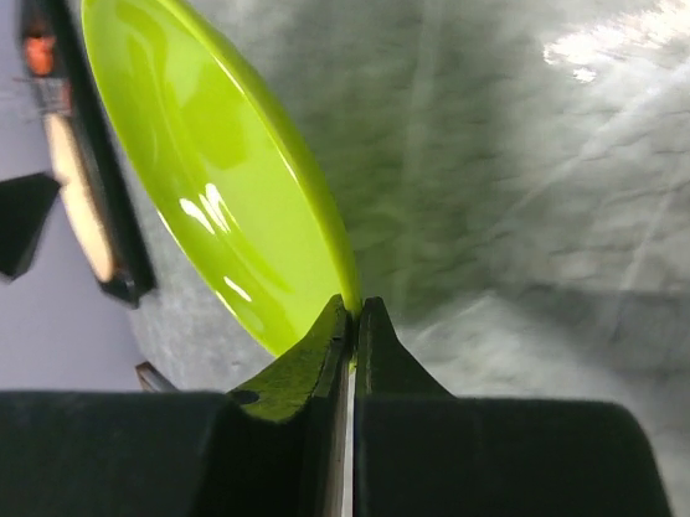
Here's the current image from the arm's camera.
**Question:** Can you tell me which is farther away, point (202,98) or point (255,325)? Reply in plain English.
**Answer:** Probably point (255,325).

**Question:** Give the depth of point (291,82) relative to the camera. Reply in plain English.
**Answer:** Approximately 7.9 inches.

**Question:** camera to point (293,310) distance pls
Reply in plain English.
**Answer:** I'd estimate 7.9 inches.

